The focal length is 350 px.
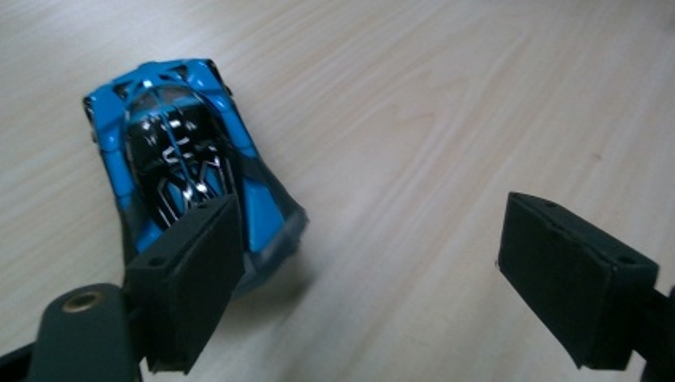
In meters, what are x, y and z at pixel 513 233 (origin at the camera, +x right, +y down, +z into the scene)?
(0.045, 0.011, 0.089)

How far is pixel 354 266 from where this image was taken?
15.6 cm

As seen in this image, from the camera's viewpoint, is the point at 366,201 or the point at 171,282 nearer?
the point at 171,282

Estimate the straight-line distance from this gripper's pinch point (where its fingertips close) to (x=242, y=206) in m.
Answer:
0.05

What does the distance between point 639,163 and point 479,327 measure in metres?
0.14

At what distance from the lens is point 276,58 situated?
8.80 inches

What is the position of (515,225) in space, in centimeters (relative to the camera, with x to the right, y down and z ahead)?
(4.5, 0.9, 8.8)

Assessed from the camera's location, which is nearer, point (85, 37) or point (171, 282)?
point (171, 282)

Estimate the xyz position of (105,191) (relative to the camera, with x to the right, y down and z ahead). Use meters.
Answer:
(-0.115, 0.000, 0.170)

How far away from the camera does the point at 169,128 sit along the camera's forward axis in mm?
145

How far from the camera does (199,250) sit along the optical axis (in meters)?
0.07

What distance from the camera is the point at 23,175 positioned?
172mm

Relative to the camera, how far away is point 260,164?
150 millimetres

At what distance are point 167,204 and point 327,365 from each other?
0.09 m

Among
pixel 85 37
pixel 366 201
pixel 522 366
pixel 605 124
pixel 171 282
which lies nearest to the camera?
pixel 171 282

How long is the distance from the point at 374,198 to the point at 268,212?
0.06 m

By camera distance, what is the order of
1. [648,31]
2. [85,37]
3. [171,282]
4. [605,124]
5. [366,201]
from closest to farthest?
[171,282] → [366,201] → [605,124] → [85,37] → [648,31]

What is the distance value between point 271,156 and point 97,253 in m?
0.09

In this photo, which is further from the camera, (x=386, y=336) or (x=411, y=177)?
(x=411, y=177)

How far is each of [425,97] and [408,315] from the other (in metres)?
0.13

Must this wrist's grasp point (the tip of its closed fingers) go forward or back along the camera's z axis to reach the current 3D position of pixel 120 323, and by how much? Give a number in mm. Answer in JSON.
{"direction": "back", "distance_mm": 61}

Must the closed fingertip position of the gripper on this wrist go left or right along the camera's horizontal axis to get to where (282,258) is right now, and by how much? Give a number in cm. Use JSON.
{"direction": "left", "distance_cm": 3.1}

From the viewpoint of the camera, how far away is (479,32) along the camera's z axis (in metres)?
0.25

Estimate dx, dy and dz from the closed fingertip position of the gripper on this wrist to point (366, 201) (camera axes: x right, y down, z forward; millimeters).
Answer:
(5, -2, 59)

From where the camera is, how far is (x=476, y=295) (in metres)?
0.15

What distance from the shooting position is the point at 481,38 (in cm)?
24.2

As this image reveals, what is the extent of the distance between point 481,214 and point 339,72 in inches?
4.78
